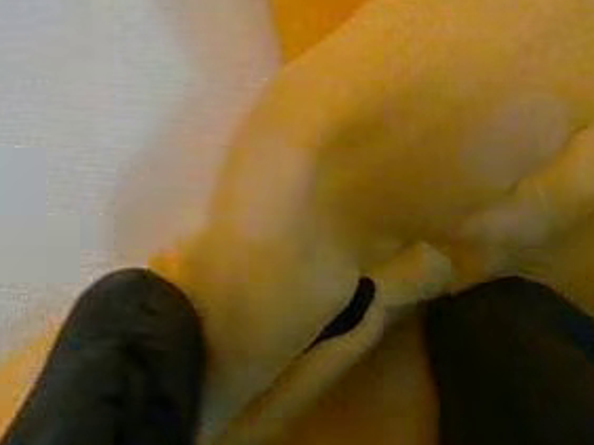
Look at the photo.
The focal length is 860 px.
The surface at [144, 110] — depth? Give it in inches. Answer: Approximately 4 in
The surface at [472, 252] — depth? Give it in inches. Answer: Approximately 3 in
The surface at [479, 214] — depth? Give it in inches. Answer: Approximately 3 in
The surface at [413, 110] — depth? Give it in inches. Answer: Approximately 3 in
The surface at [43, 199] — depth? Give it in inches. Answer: Approximately 4 in
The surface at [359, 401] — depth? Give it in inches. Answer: Approximately 4 in
